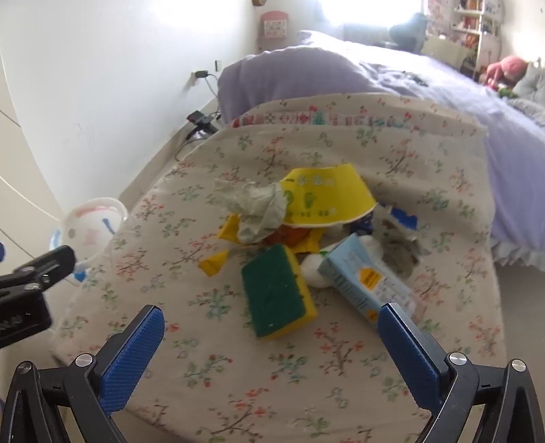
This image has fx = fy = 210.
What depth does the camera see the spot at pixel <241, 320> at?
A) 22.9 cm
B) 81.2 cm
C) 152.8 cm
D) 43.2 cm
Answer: A
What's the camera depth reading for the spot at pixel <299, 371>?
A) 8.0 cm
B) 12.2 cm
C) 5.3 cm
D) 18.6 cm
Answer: D
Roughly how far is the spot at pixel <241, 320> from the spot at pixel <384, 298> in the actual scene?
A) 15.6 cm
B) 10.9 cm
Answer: A
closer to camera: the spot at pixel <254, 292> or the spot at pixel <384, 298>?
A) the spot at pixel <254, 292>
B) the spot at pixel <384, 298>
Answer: B
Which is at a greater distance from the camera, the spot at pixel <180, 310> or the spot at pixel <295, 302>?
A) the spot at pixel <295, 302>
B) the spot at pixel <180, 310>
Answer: B
